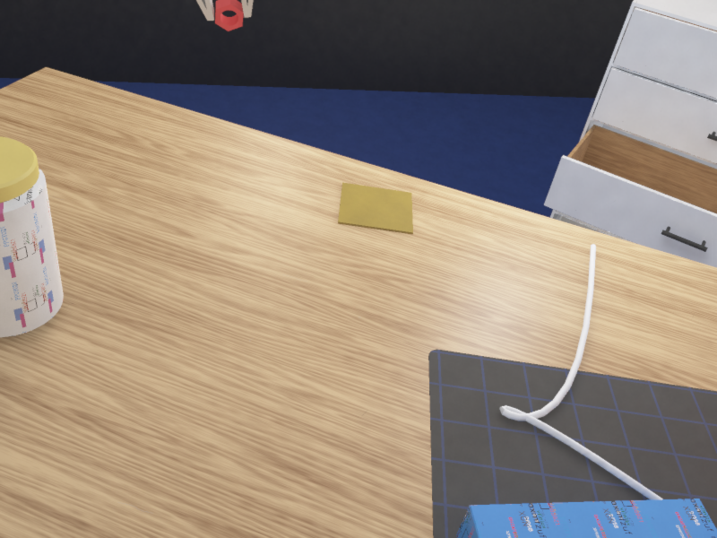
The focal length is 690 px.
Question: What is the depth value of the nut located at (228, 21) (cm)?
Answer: roughly 49.9 cm

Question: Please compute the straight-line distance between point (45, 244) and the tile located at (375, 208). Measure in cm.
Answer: roughly 37.0 cm

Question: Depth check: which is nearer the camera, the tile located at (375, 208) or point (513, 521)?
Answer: point (513, 521)

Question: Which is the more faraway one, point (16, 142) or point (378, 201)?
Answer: point (378, 201)

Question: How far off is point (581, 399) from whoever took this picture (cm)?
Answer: roughly 60.5 cm

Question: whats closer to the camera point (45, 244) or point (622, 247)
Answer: point (45, 244)

